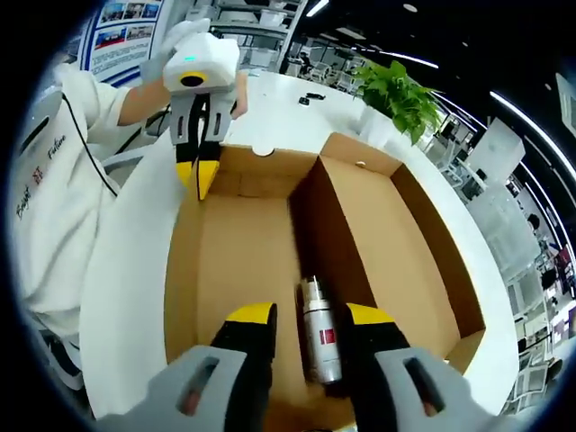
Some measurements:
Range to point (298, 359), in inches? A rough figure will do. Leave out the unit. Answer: 6
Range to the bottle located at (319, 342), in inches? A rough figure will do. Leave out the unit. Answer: 6
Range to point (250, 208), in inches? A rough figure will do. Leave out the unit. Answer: 10
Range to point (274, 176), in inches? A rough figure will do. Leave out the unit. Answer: 10
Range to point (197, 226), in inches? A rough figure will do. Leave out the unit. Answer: 8
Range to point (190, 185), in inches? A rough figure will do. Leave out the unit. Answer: 6
